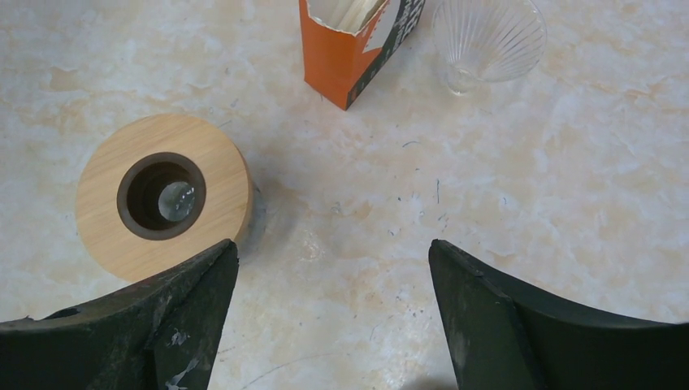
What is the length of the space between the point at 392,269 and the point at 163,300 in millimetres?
265

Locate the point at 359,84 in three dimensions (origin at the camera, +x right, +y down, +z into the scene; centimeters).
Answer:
(1.4, -10.6, 32.9)

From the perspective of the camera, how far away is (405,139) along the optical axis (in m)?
0.357

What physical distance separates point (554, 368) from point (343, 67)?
260 mm

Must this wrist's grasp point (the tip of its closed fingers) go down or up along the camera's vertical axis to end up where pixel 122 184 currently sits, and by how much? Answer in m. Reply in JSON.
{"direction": "up", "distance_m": 0.029}

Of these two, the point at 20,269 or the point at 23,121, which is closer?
the point at 20,269

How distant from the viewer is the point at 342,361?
0.317 meters

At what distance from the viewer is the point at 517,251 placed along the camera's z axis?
334 millimetres

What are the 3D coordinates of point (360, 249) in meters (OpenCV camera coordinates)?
(0.015, 0.050, 0.336)

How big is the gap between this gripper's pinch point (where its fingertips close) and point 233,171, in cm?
12.2

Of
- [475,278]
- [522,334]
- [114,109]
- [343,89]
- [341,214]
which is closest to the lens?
[522,334]

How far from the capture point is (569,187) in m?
0.346

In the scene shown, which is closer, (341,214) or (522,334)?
(522,334)

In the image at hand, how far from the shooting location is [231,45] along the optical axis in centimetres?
38.0

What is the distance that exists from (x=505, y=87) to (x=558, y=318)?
0.355 m

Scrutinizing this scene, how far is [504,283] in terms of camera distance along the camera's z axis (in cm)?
9.5

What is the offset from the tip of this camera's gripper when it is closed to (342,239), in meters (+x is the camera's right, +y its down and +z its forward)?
(0.002, 0.020, 0.189)

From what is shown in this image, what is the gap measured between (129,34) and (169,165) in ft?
0.781

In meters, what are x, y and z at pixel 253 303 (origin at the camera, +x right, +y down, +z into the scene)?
(-0.085, 0.099, 0.327)

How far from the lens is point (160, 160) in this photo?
9.52 inches

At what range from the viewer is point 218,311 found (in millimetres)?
124

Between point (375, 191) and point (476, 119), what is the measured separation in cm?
13.0

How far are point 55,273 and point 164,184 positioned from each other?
0.597ft

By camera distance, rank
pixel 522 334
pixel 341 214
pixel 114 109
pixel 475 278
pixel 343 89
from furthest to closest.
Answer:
pixel 114 109, pixel 341 214, pixel 343 89, pixel 475 278, pixel 522 334

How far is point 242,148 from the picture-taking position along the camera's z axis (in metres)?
0.357

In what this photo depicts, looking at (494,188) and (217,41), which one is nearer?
(494,188)

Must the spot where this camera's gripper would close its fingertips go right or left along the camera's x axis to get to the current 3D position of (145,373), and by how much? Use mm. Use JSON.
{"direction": "left", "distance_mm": 41}
